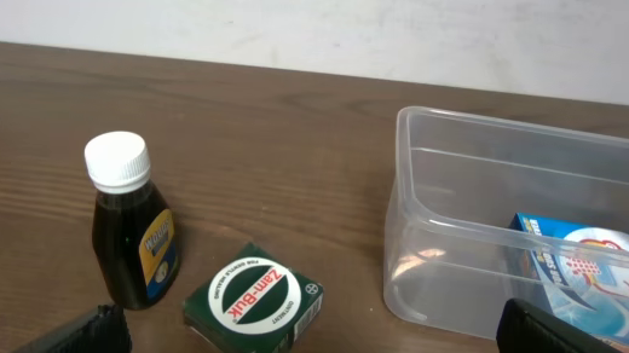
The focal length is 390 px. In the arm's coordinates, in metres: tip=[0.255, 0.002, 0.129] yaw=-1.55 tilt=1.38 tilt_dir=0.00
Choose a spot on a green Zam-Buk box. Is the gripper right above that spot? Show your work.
Green Zam-Buk box: pixel (255, 307)
Spot straight below the gripper: below the picture
Offset right in the picture: about -0.015 m
Offset up in the picture: about 0.085 m
Picture right, in the arm's axes = (cos(yaw), sin(yaw)) = (cos(-1.55), sin(-1.55)) = (0.021, -1.000)
Picture up, in the arm's axes = (-sin(yaw), cos(yaw)) = (1.000, 0.021)
Move = offset right * picture right + offset up * picture up = -0.015 * (0.021, -1.000) + 0.085 * (1.000, 0.021) = (0.085, 0.017) m
Goal = tip + move = (0.255, 0.002) + (0.085, 0.017) = (0.340, 0.019) m
Distance to move = sqrt(0.085^2 + 0.017^2) = 0.087 m
Lined up (within 0.02 m)? 0.087 >= 0.02, so no
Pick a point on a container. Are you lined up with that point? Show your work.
Container: pixel (445, 196)
Spot straight below the gripper: below the picture
Offset right in the picture: about 0.130 m
Offset up in the picture: about 0.197 m
Picture right, in the arm's axes = (cos(yaw), sin(yaw)) = (cos(-1.55), sin(-1.55)) = (0.021, -1.000)
Picture up, in the arm's axes = (-sin(yaw), cos(yaw)) = (1.000, 0.021)
Move = offset right * picture right + offset up * picture up = 0.130 * (0.021, -1.000) + 0.197 * (1.000, 0.021) = (0.200, -0.126) m
Goal = tip + move = (0.255, 0.002) + (0.200, -0.126) = (0.455, -0.124) m
Distance to move = sqrt(0.200^2 + (-0.126)^2) = 0.236 m
Lined up (within 0.02 m)? 0.236 >= 0.02, so no
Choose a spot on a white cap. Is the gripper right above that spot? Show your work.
White cap: pixel (117, 161)
Spot straight below the gripper: below the picture
Offset right in the picture: about -0.090 m
Offset up in the picture: about 0.109 m
Picture right, in the arm's axes = (cos(yaw), sin(yaw)) = (cos(-1.55), sin(-1.55)) = (0.021, -1.000)
Picture up, in the arm's axes = (-sin(yaw), cos(yaw)) = (1.000, 0.021)
Move = offset right * picture right + offset up * picture up = -0.090 * (0.021, -1.000) + 0.109 * (1.000, 0.021) = (0.107, 0.092) m
Goal = tip + move = (0.255, 0.002) + (0.107, 0.092) = (0.362, 0.094) m
Distance to move = sqrt(0.107^2 + 0.092^2) = 0.141 m
Lined up (within 0.02 m)? 0.141 >= 0.02, so no
